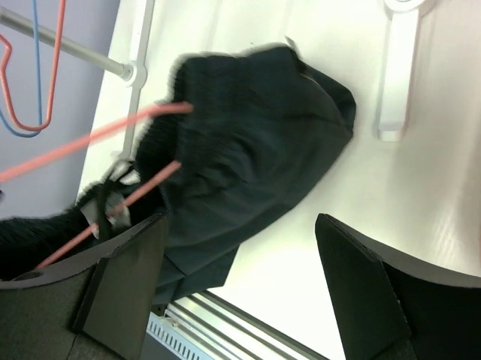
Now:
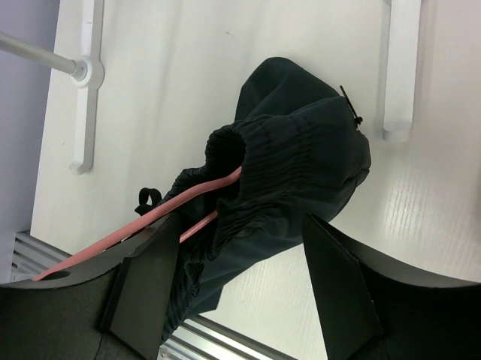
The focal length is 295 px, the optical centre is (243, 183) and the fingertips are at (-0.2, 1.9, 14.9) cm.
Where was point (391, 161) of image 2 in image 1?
[385, 159]
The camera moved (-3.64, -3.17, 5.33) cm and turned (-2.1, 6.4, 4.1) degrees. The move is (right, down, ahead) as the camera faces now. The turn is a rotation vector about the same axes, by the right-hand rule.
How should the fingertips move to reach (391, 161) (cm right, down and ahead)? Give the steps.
Match in image 1: (385, 159)
Lens distortion: small
Without the rotation = (385, 159) rotated by (2.1, -6.4, -4.1) degrees = (345, 141)
Shift in x = 345 − 391 = -46 px
Pixels from centre = 345 − 243 = 102 px
Depth = (focal length × move right − pixels from centre × move ahead) ÷ shift = (295 × (-3.64) − 102 × 5.33) ÷ (-46) = (-1073.8 − 543.66) ÷ (-46) = -1617.46 ÷ (-46) = 35.2 cm
Right of the camera = (x − centre x) × depth ÷ focal length = (391 − 243) × 35.2 ÷ 295 = 17.7 cm
Down from the camera = (y − centre y) × depth ÷ focal length = (161 − 183) × 35.2 ÷ 295 = -2.6 cm
From the fingertips = (right, down, depth) − fingertips = (17.7, -2.6, 35.2) − (-0.2, 1.9, 14.9) = (17.9, -4.5, 20.3) cm
Between the fingers? no
